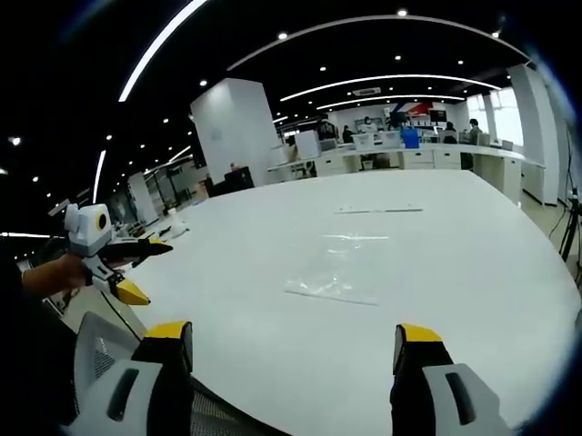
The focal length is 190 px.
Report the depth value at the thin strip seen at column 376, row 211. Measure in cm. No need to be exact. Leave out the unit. 55
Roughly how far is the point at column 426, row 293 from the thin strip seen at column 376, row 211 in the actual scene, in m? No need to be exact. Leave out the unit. 0.36
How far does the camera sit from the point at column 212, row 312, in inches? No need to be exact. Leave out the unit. 13
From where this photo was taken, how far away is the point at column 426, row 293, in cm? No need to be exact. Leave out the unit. 24
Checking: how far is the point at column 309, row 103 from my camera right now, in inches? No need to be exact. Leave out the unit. 205
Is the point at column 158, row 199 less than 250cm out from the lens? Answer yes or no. no
